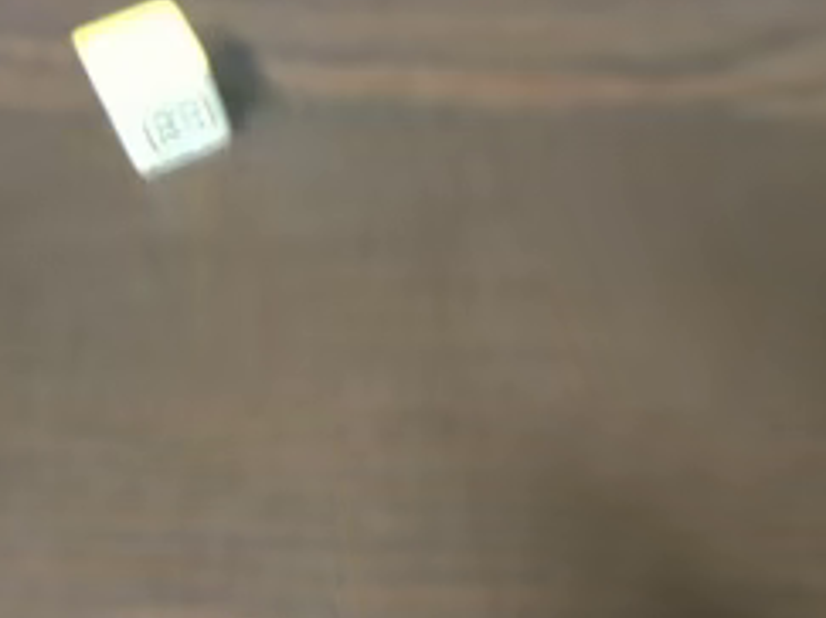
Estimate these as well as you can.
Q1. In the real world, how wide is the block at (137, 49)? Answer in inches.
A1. The block at (137, 49): about 1.2 inches.

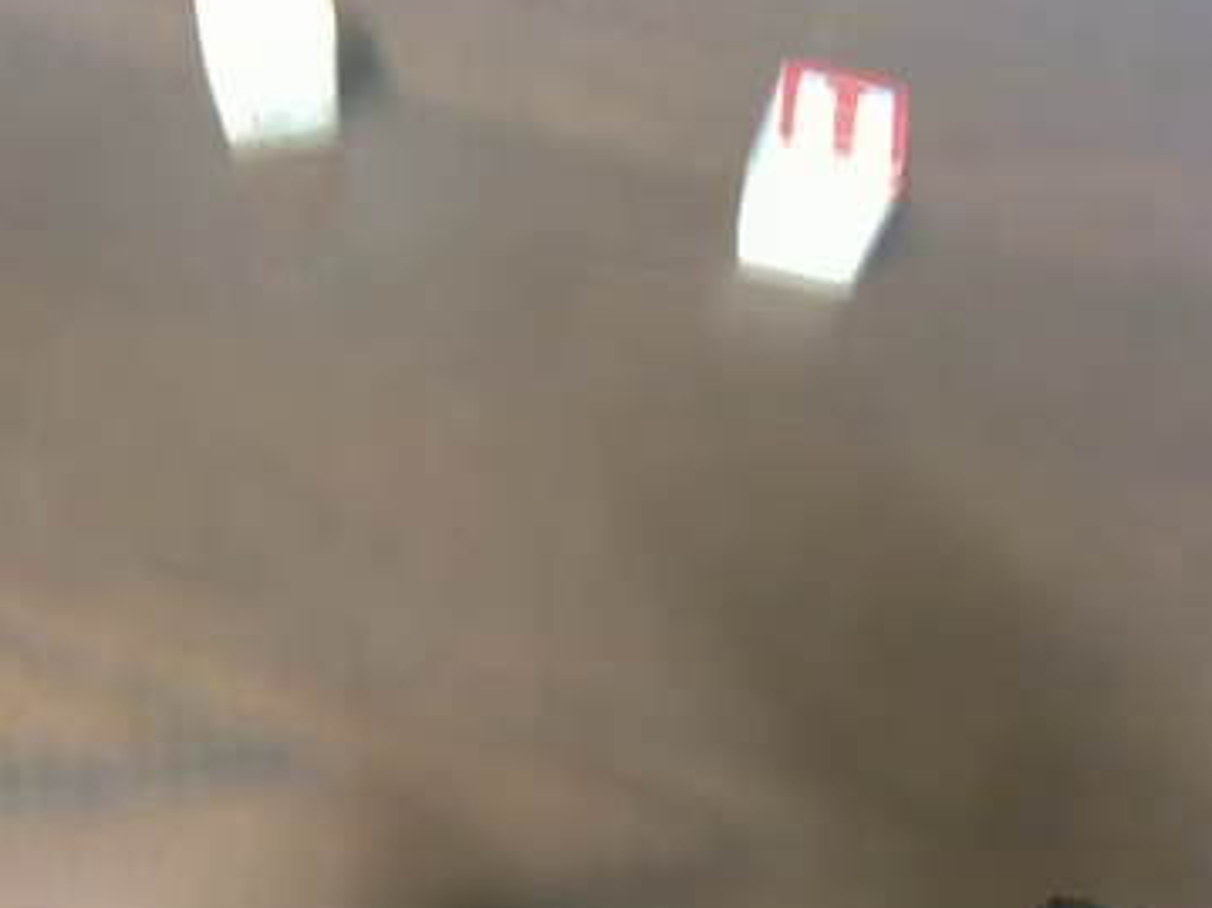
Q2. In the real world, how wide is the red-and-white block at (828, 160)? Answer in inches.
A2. The red-and-white block at (828, 160): about 1.4 inches.

